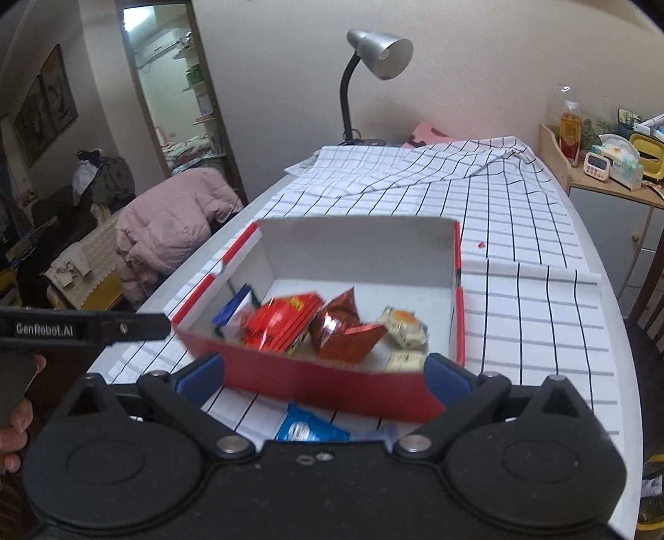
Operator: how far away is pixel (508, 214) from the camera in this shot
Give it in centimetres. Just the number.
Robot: 52.1
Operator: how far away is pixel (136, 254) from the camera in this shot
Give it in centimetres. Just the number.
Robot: 99.4
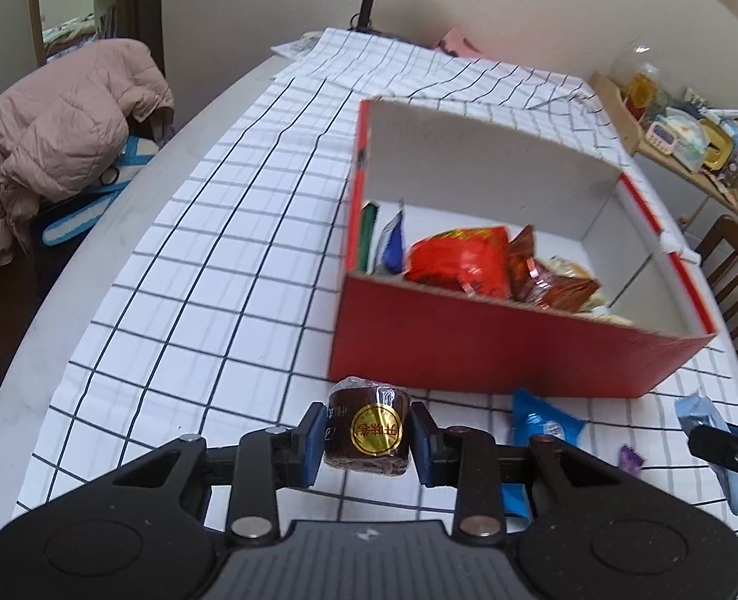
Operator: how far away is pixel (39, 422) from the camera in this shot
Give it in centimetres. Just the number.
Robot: 19.1
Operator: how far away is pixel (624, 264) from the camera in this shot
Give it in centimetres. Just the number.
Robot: 32.6
